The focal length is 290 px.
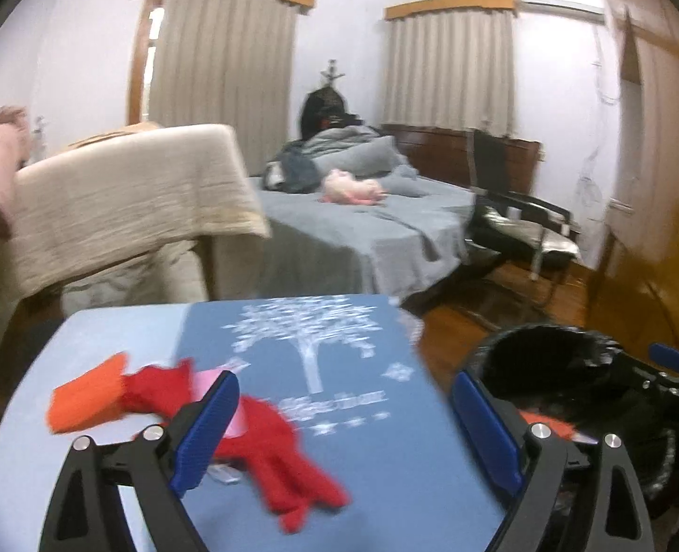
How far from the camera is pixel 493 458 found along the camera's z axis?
67 millimetres

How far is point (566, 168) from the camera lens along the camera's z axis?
5.650 ft

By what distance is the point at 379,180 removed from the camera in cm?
164.4

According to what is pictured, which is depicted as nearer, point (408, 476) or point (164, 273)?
point (408, 476)

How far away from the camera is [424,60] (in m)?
2.259

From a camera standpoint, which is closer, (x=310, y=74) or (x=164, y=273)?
(x=164, y=273)

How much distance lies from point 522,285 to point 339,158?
1462 mm

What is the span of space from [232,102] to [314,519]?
286.6 centimetres

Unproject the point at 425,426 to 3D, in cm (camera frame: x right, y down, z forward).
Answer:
(8.3, 14.5, 24.2)

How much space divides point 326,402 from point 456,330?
3.634ft

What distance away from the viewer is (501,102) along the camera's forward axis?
191.3 centimetres

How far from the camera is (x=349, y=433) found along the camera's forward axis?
0.237 m

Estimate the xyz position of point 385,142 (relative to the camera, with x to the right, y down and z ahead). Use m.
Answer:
(0.271, -0.800, 1.573)

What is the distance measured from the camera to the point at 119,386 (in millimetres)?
205

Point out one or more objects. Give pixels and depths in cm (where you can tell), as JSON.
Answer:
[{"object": "pink scrap", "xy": [210, 378]}, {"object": "grey bed", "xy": [370, 225], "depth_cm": 99.3}, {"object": "black chair", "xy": [516, 215]}, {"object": "blue tree-print tablecloth", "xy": [309, 343], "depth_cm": 35.5}, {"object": "beige blanket", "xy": [125, 197], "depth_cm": 48.3}, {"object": "bin", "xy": [549, 343], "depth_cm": 35.6}]

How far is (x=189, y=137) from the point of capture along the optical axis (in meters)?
0.538

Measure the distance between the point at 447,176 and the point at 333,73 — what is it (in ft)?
5.553

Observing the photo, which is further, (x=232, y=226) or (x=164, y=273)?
(x=164, y=273)
